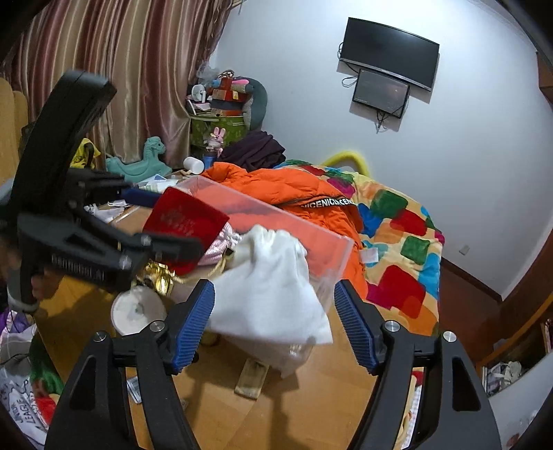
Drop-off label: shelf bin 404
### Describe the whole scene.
A cluttered wooden table holds a clear bin with white fabric in it, with an orange padded item and a colourful patterned cloth nearby. Black gripper parts come in from the left and the bottom right. Behind them are a pale wall with two dark screens and a striped curtain.

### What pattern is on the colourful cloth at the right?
It has irregular patches of red, green, blue and yellow on a pale background.

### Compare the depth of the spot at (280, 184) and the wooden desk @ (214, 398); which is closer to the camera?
the wooden desk @ (214, 398)

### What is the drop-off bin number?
The drop-off is shelf bin 404.

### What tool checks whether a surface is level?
A spirit level

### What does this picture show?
A black robotic gripper reaches over a wooden table that holds a clear bin of fabric and other items.

